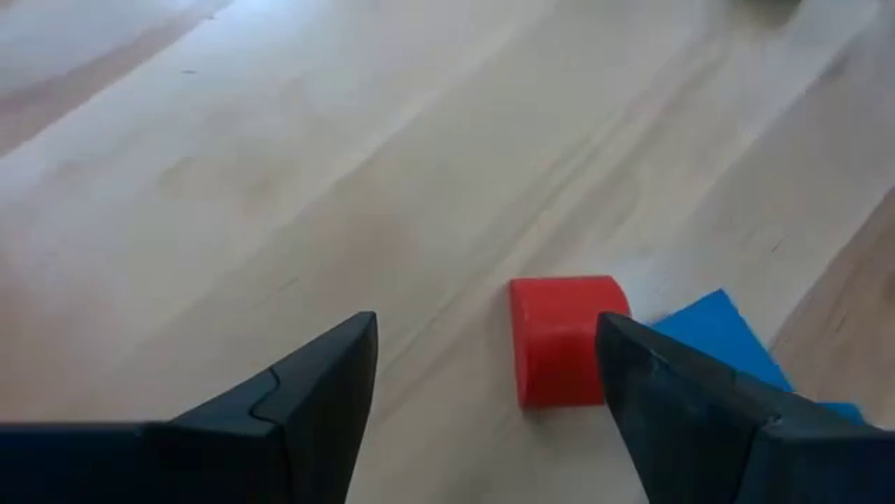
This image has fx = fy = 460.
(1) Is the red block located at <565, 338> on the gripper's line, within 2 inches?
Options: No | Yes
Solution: Yes
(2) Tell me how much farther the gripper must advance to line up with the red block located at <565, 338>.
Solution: 10 millimeters
